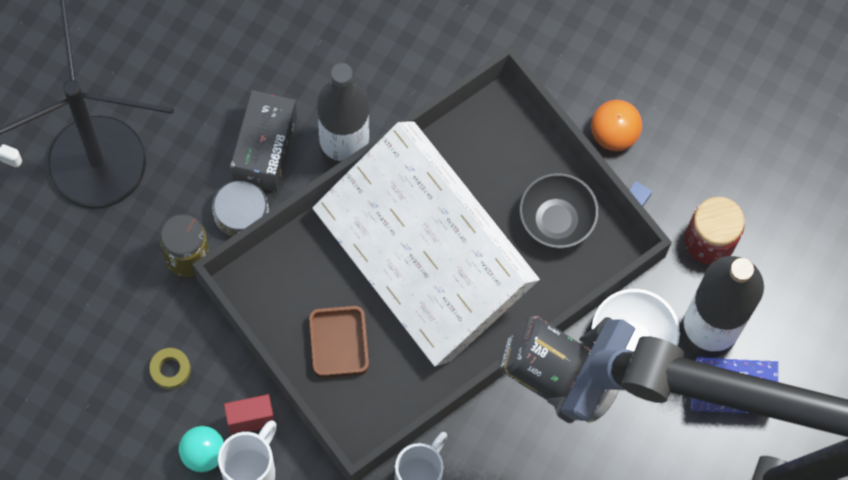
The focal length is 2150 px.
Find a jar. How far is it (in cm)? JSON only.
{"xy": [547, 362], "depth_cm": 285.0}
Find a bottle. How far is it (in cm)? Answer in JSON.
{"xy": [722, 306], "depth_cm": 303.6}
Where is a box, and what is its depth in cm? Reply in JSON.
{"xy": [264, 140], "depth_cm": 327.7}
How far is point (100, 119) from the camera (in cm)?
334.7
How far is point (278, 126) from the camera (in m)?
3.29
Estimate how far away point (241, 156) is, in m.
3.27
